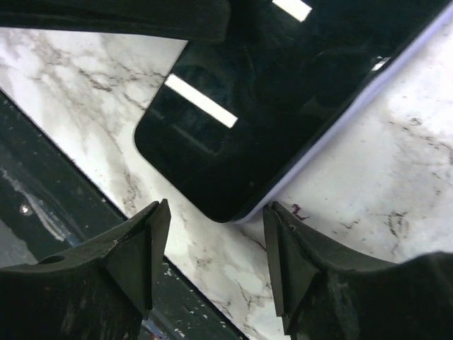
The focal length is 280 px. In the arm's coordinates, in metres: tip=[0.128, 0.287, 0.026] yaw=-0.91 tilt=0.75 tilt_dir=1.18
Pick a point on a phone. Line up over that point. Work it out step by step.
Phone: pixel (245, 106)
Spot straight below the gripper: (217, 208)
Offset right in the picture ≈ 0.017 m
Offset up in the picture ≈ 0.053 m
Picture right, in the arm's axes = (cos(yaw), sin(yaw)) = (cos(-0.91), sin(-0.91)) = (0.614, -0.790)
Picture up, in the arm's axes = (-sin(yaw), cos(yaw)) = (0.790, 0.614)
Move = offset right · picture right + offset up · picture up = 0.017 · (0.614, -0.790) + 0.053 · (0.790, 0.614) = (0.052, 0.019) m
New position = tip + move = (0.128, 0.287) + (0.052, 0.019) = (0.180, 0.306) m
Length of the move = √(0.052² + 0.019²) = 0.055 m
Lined up already (within 0.02 m)? 0.055 ≥ 0.02, so no
